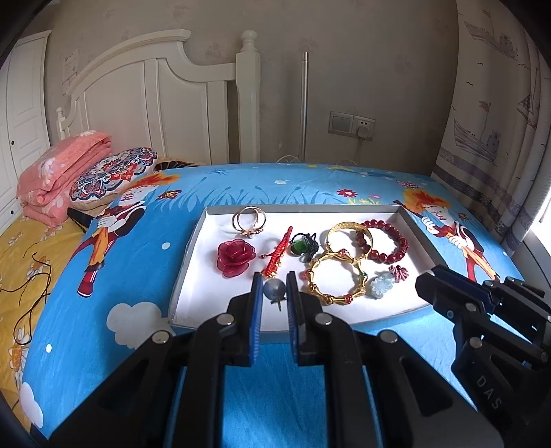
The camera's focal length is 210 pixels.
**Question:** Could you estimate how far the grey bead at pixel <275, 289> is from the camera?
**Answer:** The camera is 12 centimetres from the grey bead at pixel <275, 289>.

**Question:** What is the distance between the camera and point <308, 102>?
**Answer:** 67 centimetres from the camera.

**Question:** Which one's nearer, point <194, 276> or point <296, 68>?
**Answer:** Pretty sure it's point <194, 276>.

